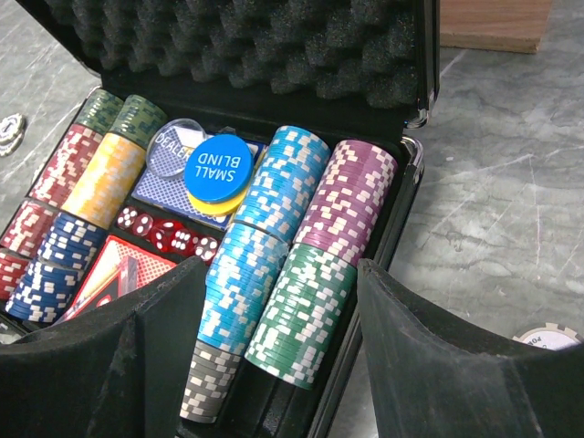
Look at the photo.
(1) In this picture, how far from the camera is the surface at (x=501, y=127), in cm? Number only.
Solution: 25.1
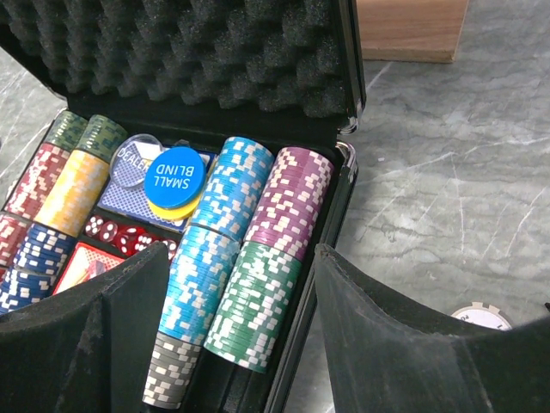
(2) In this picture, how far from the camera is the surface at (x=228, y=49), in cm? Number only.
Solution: 22.6
